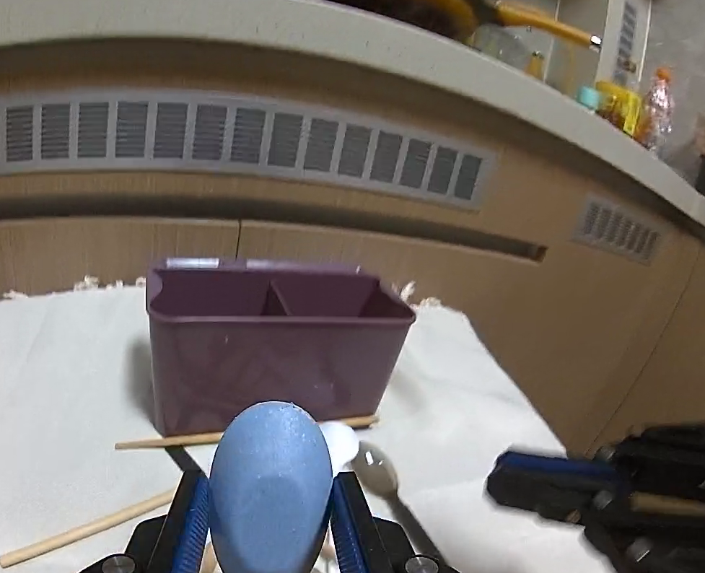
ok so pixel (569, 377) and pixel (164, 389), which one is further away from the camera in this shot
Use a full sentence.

When pixel (569, 377) and pixel (164, 389) are compared by camera distance, the farther is pixel (569, 377).

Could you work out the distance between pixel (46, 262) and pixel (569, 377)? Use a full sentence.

The segment joining pixel (46, 262) and pixel (569, 377) has a length of 0.896 metres.

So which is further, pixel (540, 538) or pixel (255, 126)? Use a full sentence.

When pixel (540, 538) and pixel (255, 126) are compared by camera distance, the farther is pixel (255, 126).

